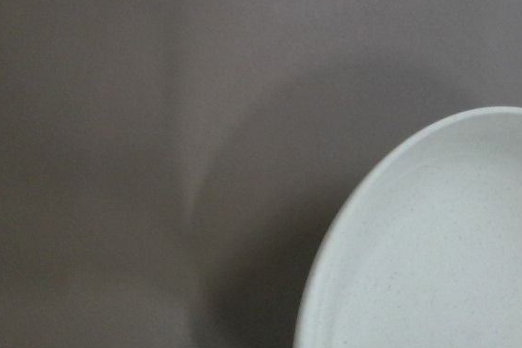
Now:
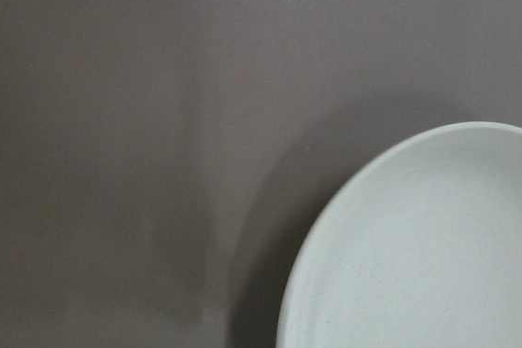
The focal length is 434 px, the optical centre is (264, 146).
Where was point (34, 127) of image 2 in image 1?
[72, 134]
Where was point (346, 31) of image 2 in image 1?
[364, 39]
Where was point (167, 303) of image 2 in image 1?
[196, 299]
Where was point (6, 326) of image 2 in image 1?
[47, 321]
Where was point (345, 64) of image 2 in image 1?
[362, 72]
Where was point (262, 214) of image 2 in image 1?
[284, 215]
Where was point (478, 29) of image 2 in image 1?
[488, 36]
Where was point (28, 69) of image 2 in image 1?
[66, 79]
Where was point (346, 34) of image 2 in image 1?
[364, 43]
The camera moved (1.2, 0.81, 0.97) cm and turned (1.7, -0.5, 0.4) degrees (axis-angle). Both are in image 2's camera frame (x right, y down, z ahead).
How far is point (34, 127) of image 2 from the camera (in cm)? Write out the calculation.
Match in image 1: (72, 134)
Lens distortion: small
Corrected for the turn = (72, 134) rotated by (-1.7, 0.5, -0.4) degrees = (77, 148)
Shift in x = 77 - 34 = 43 px
Pixels from centre = 77 - 264 = -187 px
Depth = (focal length * move right - pixels from centre * move ahead) / shift = (434 * 1.2 - (-187) * 0.97) / 43 = (520.8 - (-181.39)) / 43 = 702.19 / 43 = 16.3 cm
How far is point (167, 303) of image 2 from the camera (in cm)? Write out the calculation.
Match in image 1: (196, 299)
Lens distortion: small
Corrected for the turn = (196, 299) rotated by (-1.7, 0.5, -0.4) degrees = (200, 314)
Shift in x = 200 - 167 = 33 px
Pixels from centre = 200 - 264 = -64 px
Depth = (focal length * move right - pixels from centre * move ahead) / shift = (434 * 1.2 - (-64) * 0.97) / 33 = (520.8 - (-62.08)) / 33 = 582.88 / 33 = 17.7 cm
